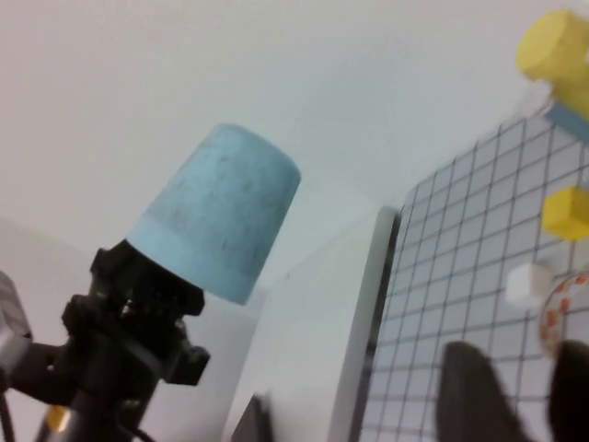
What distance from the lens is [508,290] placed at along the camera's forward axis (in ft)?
1.583

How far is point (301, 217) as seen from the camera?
35.79 inches

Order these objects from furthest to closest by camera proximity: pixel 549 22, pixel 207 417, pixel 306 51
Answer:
pixel 207 417
pixel 306 51
pixel 549 22

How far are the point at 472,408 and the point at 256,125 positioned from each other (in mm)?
676

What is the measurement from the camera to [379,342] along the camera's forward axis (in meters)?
0.696

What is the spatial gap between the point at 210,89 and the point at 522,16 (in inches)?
14.34

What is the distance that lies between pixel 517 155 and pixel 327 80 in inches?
8.81

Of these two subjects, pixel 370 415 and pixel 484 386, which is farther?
pixel 370 415

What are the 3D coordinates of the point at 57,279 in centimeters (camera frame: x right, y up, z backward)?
(-49.3, -11.1, -120.2)

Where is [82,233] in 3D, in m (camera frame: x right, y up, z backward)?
(-0.428, -0.012, -1.170)

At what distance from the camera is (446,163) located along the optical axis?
2.323 ft

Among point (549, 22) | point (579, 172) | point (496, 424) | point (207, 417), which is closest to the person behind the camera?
point (496, 424)

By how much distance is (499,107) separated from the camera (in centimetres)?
61.4

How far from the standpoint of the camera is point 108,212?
1055mm

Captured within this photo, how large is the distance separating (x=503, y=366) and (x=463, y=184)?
0.789ft

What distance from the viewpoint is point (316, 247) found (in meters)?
0.980

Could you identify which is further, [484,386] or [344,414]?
[344,414]

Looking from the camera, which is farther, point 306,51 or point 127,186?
point 127,186

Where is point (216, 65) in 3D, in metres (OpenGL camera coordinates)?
(-0.084, 0.193, -0.665)

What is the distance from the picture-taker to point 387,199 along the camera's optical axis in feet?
2.642

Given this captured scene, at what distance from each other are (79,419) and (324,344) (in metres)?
0.500

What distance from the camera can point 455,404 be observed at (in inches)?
3.59

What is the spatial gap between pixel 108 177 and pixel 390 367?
569 millimetres
